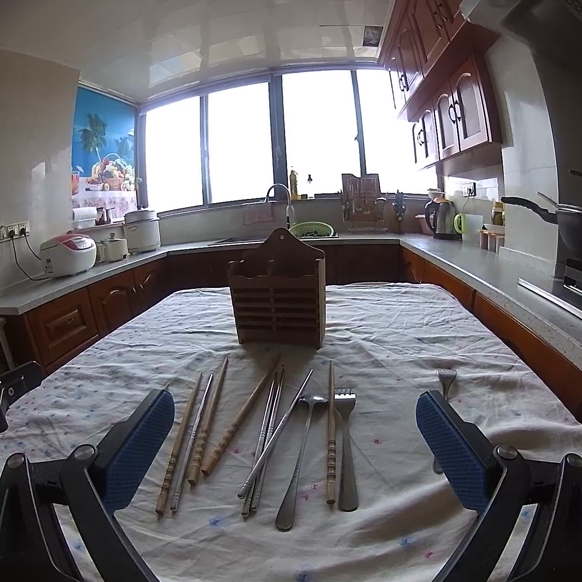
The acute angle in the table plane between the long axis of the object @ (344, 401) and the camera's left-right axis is 83°.
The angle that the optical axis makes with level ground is 15°.
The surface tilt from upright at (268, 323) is 0°.
